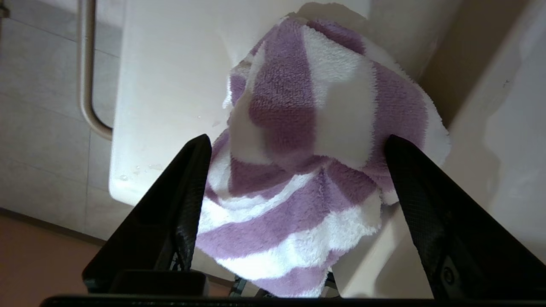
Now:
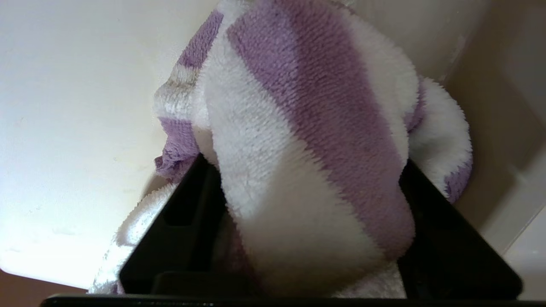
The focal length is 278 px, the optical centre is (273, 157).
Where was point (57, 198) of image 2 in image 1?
[149, 142]
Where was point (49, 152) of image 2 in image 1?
[149, 110]
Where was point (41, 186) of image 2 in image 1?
[140, 134]
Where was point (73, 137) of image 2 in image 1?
[167, 101]
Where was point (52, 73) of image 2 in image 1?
[161, 58]
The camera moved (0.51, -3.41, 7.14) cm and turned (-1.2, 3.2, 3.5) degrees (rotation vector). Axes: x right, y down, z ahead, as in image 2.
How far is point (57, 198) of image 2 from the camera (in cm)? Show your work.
Match in image 1: (149, 142)
Lens distortion: small
Without the rotation = (149, 142) rotated by (1.2, -3.2, -3.5) degrees = (129, 144)
Disparity in x = 129 - 57 = 72 px
Pixels from centre = 129 - 273 = -144 px
Depth = (focal length × move right - pixels from centre × move ahead) / disparity = (278 × 0.51 - (-144) × 7.14) / 72 = (141.78 - (-1028.16)) / 72 = 1169.94 / 72 = 16.2 cm
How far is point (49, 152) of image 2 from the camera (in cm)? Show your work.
Match in image 1: (149, 110)
Lens distortion: small
Without the rotation = (149, 110) rotated by (1.2, -3.2, -3.5) degrees = (126, 111)
Disparity in x = 126 - 49 = 77 px
Pixels from centre = 126 - 273 = -147 px
Depth = (focal length × move right - pixels from centre × move ahead) / disparity = (278 × 0.51 - (-147) × 7.14) / 77 = (141.78 - (-1049.58)) / 77 = 1191.36 / 77 = 15.5 cm
